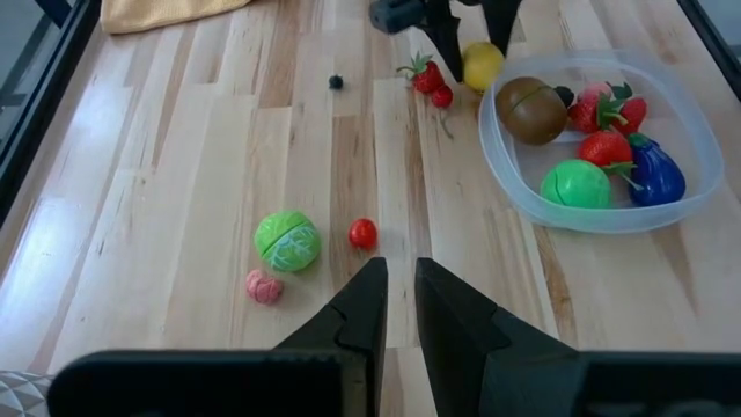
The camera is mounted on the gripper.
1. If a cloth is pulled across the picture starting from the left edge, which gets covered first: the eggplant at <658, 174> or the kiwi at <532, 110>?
the kiwi
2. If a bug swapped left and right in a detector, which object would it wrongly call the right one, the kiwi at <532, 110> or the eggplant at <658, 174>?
the kiwi
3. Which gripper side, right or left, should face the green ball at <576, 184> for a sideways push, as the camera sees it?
right
